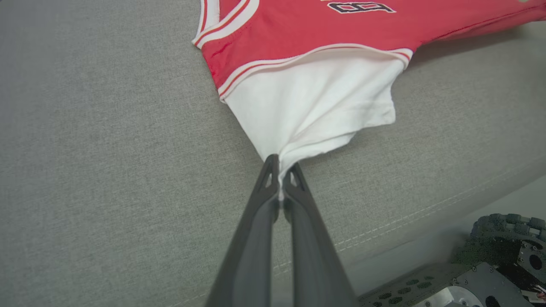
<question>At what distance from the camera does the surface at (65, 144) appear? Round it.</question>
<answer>18 centimeters</answer>
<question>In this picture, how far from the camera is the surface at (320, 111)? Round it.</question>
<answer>14 centimeters</answer>
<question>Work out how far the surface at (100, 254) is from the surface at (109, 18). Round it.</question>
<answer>25 centimeters</answer>
